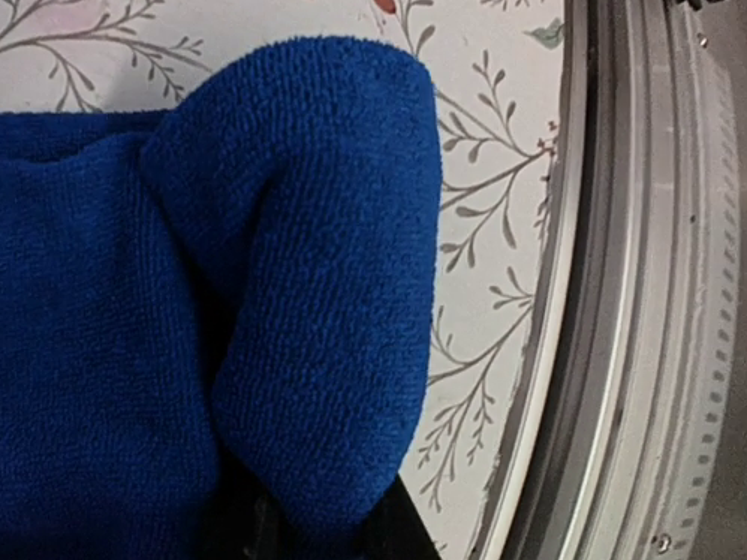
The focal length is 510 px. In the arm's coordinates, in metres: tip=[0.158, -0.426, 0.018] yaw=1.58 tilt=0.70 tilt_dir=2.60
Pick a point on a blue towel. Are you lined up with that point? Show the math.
Blue towel: pixel (45, 264)
Where the gripper would land, going straight down: (320, 478)
Offset right in the picture ≈ -0.053 m
Offset up in the picture ≈ 0.042 m
Picture right, in the arm's axes = (cos(yaw), sin(yaw)) = (cos(1.58), sin(1.58)) = (-0.009, 1.000)
Picture up, in the arm's axes = (-sin(yaw), cos(yaw)) = (-1.000, -0.009)
Move = offset right · picture right + offset up · picture up = -0.053 · (-0.009, 1.000) + 0.042 · (-1.000, -0.009) = (-0.042, -0.053) m
Goal = tip + move = (0.158, -0.426) + (-0.042, -0.053) = (0.116, -0.479) m
Distance to move = √((-0.042)² + (-0.053)²) = 0.068 m
Lined up (within 0.02 m)? 0.068 ≥ 0.02, so no
